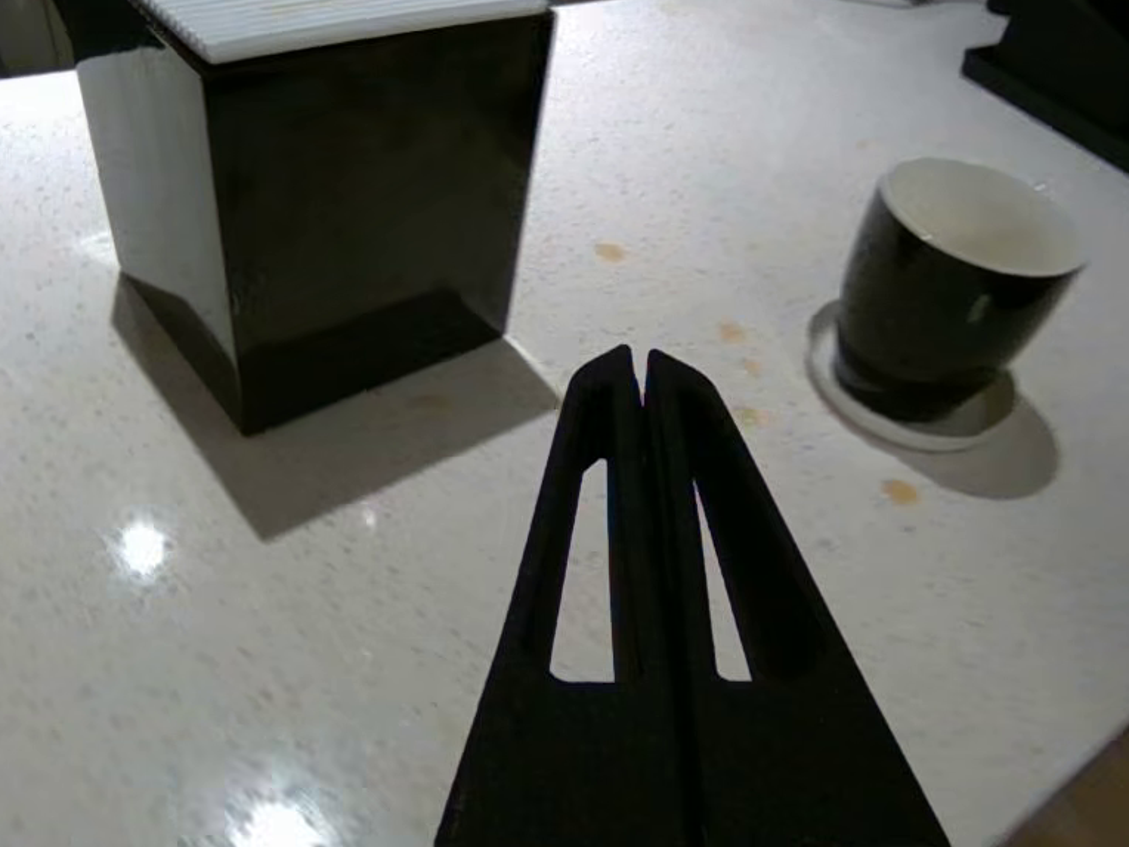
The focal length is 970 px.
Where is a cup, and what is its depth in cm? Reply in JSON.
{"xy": [949, 283], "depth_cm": 38.7}
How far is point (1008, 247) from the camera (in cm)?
41.4
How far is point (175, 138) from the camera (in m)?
0.30
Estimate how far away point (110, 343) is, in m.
0.40
